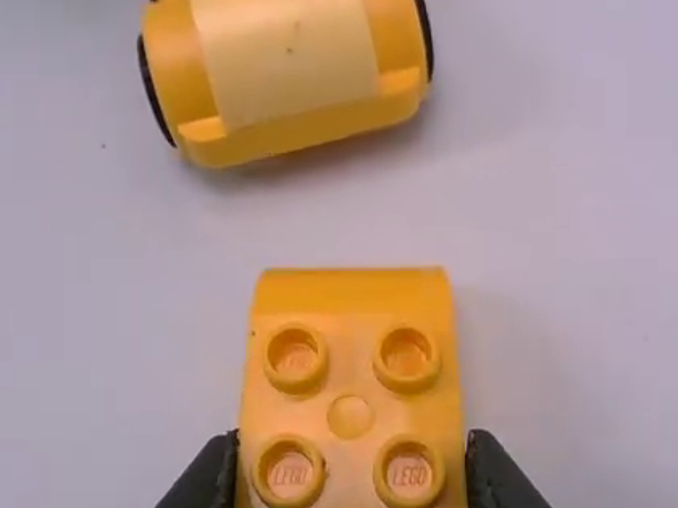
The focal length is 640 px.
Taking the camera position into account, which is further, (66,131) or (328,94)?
(66,131)

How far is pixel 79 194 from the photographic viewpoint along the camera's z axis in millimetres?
151

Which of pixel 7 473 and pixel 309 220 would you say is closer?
pixel 7 473

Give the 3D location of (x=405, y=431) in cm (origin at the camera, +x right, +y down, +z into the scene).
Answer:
(0.9, 2.5, 8.8)

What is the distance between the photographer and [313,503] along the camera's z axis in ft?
0.276

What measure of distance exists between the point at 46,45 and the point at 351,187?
0.106 metres

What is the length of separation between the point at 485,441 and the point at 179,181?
0.311 feet

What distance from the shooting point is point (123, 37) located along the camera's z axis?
179 millimetres

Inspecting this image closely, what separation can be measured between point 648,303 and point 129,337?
4.03 inches

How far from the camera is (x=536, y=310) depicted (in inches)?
4.80

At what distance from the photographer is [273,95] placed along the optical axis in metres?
0.124

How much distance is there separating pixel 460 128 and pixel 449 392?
7.6 centimetres

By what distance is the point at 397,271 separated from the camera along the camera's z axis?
0.346ft

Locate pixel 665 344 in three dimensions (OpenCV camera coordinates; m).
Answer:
(0.060, 0.017, 0.115)

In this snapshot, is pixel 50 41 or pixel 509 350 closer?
pixel 509 350

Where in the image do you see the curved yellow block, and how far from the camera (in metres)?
[349, 386], 0.092 metres

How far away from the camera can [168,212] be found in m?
0.145

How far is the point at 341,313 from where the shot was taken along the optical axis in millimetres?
97
